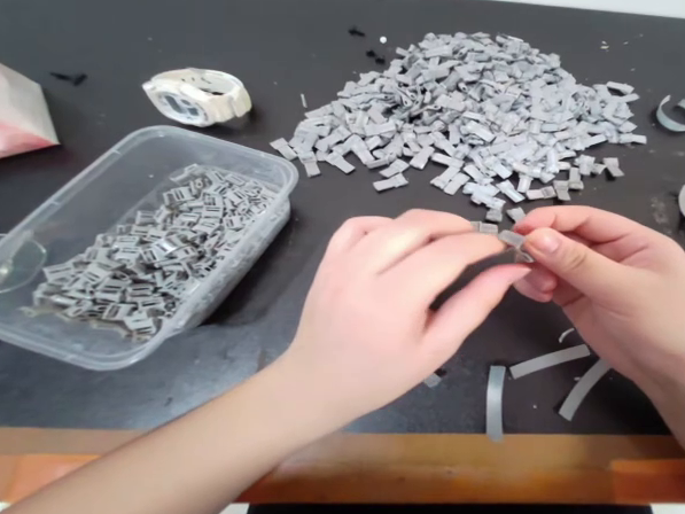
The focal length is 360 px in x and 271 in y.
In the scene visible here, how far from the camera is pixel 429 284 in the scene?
136mm

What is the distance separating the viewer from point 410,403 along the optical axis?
0.24 m

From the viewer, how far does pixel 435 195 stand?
28.1 cm

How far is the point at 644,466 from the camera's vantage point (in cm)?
20.2

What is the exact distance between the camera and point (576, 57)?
0.30m

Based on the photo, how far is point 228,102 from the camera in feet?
1.02

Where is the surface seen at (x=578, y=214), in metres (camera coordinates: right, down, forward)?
(0.109, -0.026, 0.146)

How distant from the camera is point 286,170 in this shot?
0.793 ft

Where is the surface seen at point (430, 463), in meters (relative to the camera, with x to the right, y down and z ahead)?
(0.054, 0.164, 0.229)

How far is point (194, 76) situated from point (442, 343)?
359mm

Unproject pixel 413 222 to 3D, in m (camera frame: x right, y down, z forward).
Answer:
(0.029, -0.019, 0.147)

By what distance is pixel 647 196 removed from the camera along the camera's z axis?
0.803 feet

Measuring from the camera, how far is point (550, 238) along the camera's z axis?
0.13m

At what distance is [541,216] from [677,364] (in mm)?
99

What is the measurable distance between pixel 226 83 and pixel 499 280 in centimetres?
31.8
